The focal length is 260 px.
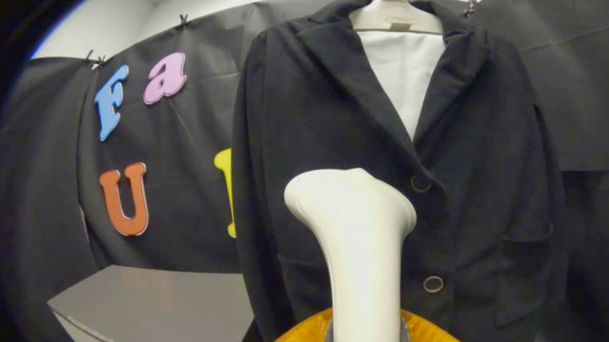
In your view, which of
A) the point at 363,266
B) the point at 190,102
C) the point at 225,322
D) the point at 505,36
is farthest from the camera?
the point at 190,102

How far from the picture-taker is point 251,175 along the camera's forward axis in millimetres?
310

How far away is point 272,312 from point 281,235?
0.122 m

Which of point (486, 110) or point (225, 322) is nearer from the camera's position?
point (486, 110)

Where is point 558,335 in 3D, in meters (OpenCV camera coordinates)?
(0.661, 0.505, 0.277)

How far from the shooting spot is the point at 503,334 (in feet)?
0.628

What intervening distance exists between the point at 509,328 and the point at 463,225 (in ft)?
0.636

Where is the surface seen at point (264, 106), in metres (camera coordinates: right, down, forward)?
(-0.052, -0.089, 0.303)

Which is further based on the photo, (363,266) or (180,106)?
(180,106)

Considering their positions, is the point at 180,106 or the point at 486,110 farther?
the point at 180,106

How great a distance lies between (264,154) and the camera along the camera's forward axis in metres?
0.295

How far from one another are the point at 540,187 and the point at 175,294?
61.7cm

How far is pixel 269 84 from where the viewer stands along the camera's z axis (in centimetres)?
30.5

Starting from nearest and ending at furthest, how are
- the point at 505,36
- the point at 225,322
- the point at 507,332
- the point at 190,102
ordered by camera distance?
the point at 507,332, the point at 225,322, the point at 505,36, the point at 190,102

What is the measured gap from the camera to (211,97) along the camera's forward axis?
2.617 feet

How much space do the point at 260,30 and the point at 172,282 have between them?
90.0cm

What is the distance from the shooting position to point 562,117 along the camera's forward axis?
13.60 inches

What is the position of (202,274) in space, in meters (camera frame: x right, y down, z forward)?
(-0.237, 0.238, 0.487)

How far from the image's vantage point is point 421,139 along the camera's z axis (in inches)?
10.03

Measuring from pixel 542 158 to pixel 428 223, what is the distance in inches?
7.63

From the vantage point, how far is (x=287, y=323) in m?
0.282

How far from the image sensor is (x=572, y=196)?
33.6cm

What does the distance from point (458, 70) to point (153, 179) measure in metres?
0.934
